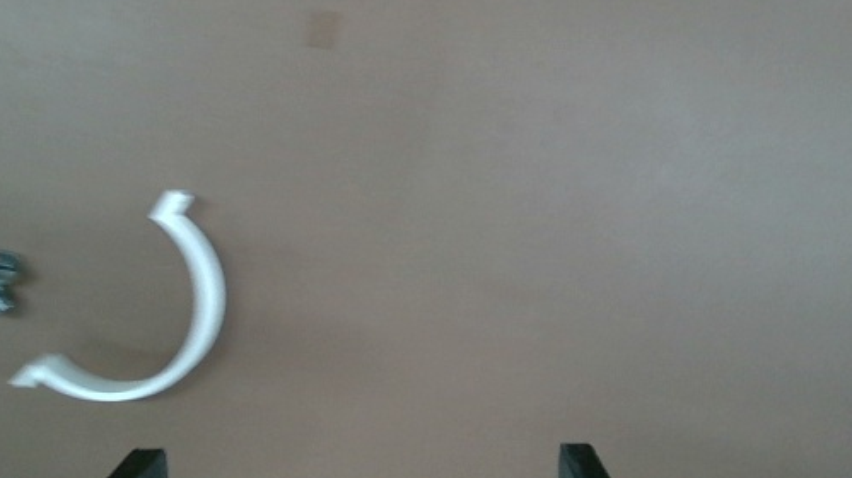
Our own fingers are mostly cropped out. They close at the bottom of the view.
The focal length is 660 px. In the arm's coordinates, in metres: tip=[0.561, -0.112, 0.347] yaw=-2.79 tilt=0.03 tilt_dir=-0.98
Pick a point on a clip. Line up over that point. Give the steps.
Clip: at (209, 308)
Going straight down, the gripper lands at: (399, 261)
Offset right in the image ≈ -0.148 m
Offset up in the image ≈ -0.033 m
Image right, in the arm's axes = (cos(yaw), sin(yaw)) = (cos(-2.79), sin(-2.79)) = (-0.939, -0.344)
Image up, in the arm's axes = (-sin(yaw), cos(yaw)) = (0.344, -0.939)
Move = offset right * image right + offset up * image up = -0.148 * (-0.939, -0.344) + (-0.033) * (0.344, -0.939) = (0.128, 0.082) m
Target = tip + move = (0.561, -0.112) + (0.128, 0.082) = (0.689, -0.030) m
Distance to move = sqrt(0.128^2 + 0.082^2) = 0.152 m
Lined up before the move (within 0.02 m)? 0.152 >= 0.02, so no
